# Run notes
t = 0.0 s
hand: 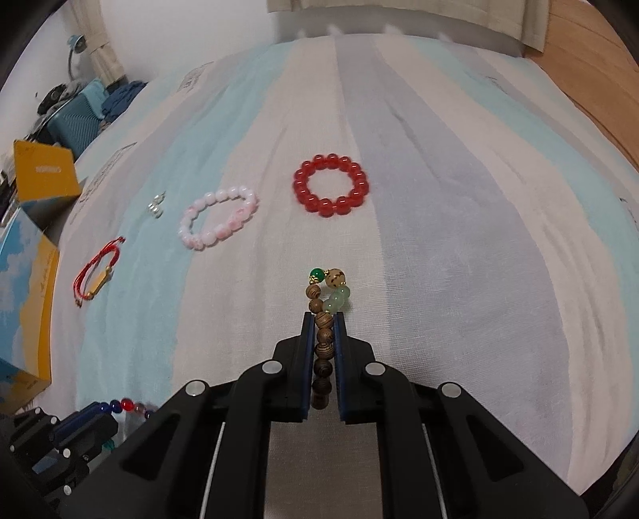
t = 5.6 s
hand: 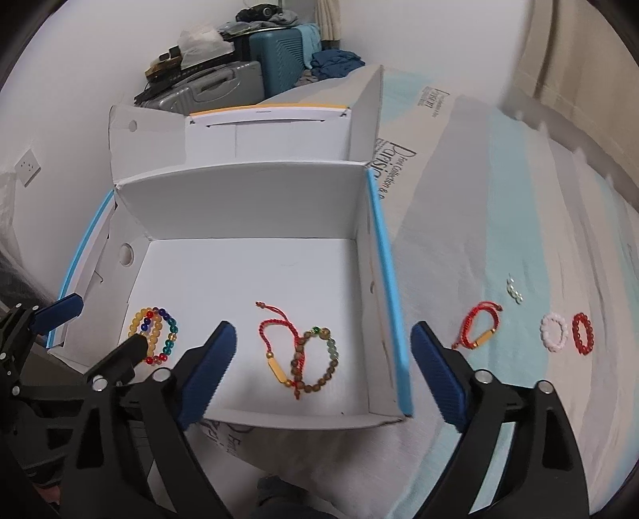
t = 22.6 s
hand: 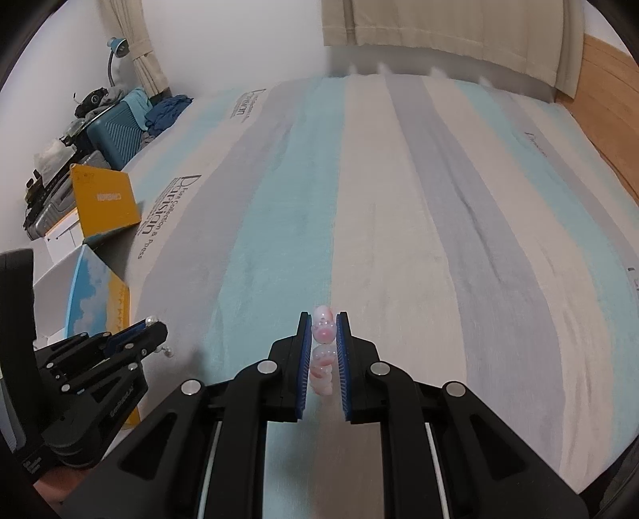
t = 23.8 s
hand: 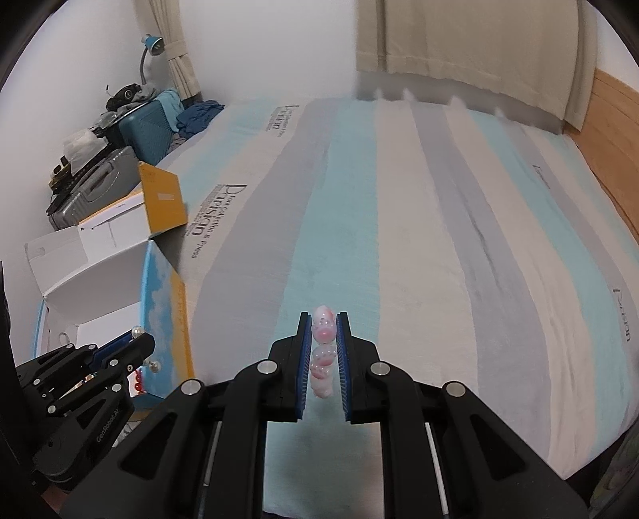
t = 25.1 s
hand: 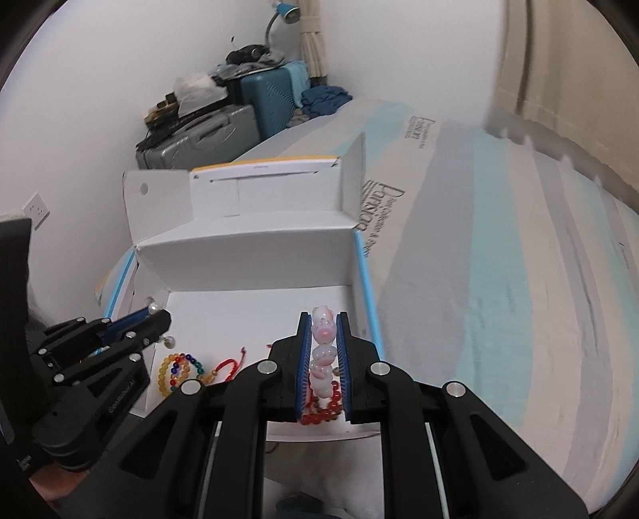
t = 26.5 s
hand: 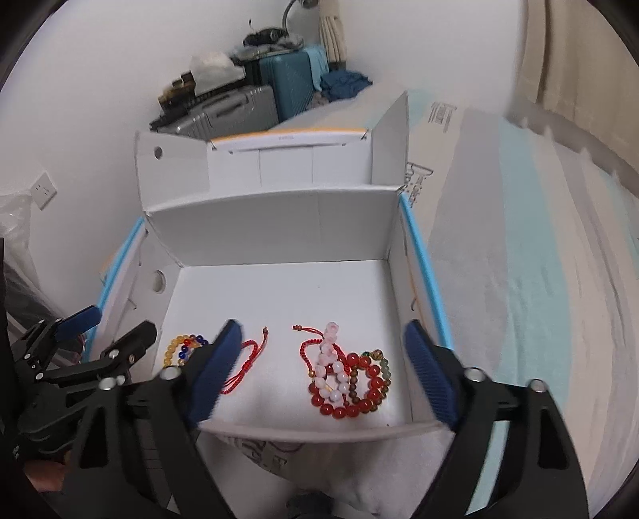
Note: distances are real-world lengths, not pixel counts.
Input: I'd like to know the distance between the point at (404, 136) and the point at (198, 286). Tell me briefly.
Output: Close to 34.2 cm.
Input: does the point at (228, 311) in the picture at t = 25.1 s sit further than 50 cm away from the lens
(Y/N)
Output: N
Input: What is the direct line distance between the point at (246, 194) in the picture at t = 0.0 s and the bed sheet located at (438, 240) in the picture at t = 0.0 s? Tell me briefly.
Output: approx 16.7 cm
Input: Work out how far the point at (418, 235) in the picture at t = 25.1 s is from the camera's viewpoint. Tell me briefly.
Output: Roughly 46.3 cm.
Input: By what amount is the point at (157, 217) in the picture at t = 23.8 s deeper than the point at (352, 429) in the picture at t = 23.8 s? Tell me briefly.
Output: Approximately 8.6 cm.
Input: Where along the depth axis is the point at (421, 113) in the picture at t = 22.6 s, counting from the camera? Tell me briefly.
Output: Estimated at 58.7 cm.
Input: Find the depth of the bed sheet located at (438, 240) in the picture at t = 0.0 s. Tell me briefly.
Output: Depth: 17.3 cm.
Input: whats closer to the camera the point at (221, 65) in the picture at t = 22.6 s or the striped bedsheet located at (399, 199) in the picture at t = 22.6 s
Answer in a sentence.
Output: The nearer one is the striped bedsheet located at (399, 199) in the picture at t = 22.6 s.
